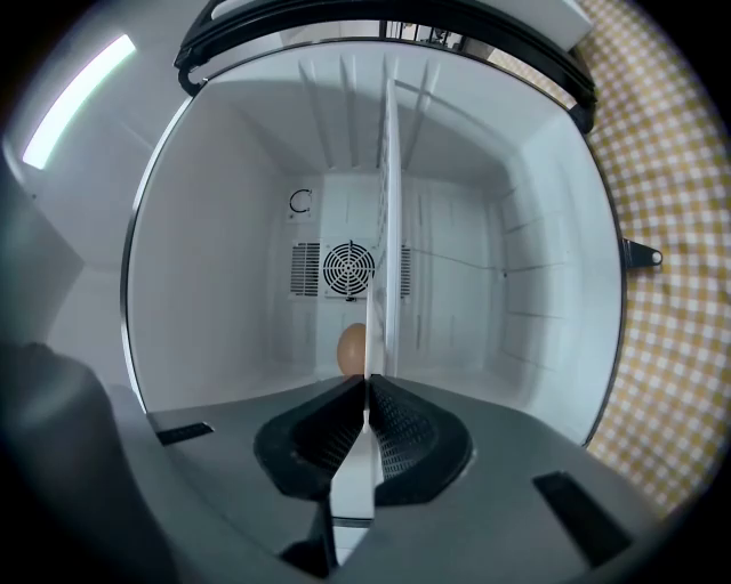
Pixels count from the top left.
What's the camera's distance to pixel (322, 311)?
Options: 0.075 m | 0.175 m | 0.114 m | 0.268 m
0.268 m
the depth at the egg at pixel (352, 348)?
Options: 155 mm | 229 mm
155 mm
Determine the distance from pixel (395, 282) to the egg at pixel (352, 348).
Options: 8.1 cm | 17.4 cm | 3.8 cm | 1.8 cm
8.1 cm
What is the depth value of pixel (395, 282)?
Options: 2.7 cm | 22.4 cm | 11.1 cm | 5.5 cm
11.1 cm
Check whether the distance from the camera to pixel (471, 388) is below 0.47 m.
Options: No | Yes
Yes
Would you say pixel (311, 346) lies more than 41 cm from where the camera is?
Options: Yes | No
No
